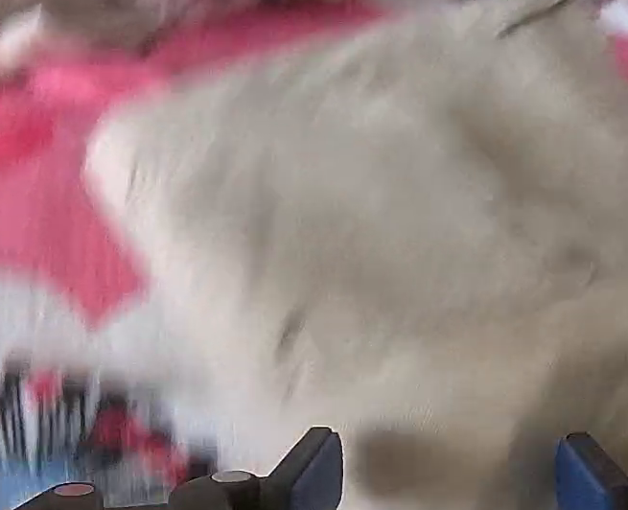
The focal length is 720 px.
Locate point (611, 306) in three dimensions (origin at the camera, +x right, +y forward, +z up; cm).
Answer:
(8.5, 19.3, -1.5)

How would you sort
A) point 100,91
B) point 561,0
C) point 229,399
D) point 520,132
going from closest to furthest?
1. point 229,399
2. point 520,132
3. point 561,0
4. point 100,91

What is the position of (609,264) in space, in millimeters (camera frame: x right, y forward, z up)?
(94, 216, -3)

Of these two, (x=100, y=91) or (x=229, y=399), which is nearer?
(x=229, y=399)

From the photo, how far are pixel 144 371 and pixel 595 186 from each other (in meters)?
0.174

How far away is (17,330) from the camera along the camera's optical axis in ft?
0.861

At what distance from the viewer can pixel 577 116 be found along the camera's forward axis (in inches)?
10.90

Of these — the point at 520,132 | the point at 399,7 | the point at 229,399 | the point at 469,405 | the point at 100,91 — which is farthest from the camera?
the point at 399,7

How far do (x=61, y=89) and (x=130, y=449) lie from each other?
0.825 ft

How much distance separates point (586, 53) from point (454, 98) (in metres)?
0.080

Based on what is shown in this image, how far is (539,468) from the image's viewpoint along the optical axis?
152mm

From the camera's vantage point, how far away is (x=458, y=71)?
286mm

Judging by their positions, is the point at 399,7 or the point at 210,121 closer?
the point at 210,121

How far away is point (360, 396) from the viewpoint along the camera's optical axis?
175 millimetres

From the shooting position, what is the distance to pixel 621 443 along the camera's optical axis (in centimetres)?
16.2

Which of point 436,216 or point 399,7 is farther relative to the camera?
point 399,7

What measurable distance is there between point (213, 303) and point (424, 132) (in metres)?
0.100

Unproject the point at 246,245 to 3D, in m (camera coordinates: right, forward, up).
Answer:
(-0.021, 0.222, 0.003)

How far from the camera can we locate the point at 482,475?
5.97 inches

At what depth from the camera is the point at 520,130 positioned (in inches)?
10.48

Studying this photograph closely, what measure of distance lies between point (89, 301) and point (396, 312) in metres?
0.136

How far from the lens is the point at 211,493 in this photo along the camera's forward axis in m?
0.096

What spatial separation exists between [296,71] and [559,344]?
0.163m
